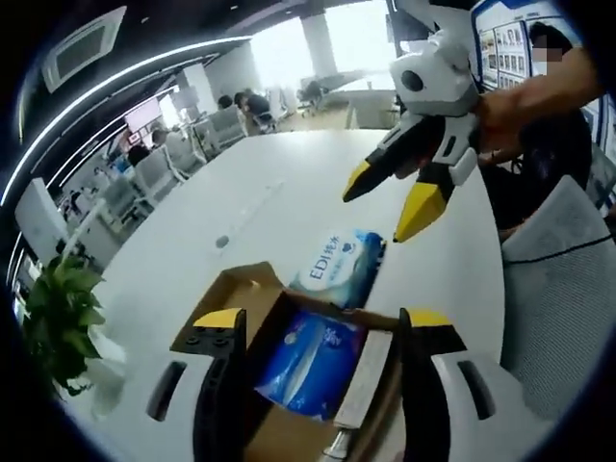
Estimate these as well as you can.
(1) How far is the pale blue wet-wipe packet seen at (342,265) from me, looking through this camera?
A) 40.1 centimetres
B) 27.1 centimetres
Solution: B
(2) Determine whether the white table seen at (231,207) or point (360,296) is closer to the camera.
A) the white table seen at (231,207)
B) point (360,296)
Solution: B
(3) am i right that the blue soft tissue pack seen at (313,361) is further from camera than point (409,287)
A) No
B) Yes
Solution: A
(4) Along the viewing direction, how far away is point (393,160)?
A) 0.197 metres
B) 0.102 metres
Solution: A
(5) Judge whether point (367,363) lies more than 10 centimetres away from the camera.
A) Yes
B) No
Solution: A
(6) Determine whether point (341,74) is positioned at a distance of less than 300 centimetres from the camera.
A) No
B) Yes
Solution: A
